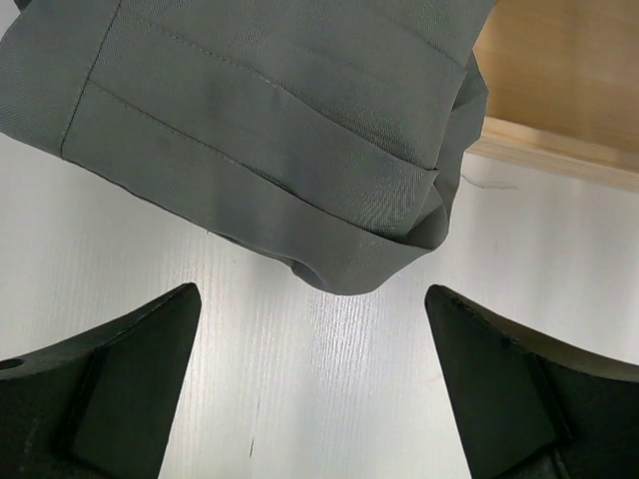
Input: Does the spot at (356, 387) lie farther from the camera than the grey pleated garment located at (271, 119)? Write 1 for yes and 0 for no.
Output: 1
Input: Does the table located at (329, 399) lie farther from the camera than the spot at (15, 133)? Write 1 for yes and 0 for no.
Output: 1
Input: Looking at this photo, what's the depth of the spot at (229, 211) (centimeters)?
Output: I'd estimate 18.7 cm.
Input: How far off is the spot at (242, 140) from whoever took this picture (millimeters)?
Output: I'd estimate 186 mm.
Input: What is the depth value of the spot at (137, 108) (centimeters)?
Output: Approximately 19.5 cm.
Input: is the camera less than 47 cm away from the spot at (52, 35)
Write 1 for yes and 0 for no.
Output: 1
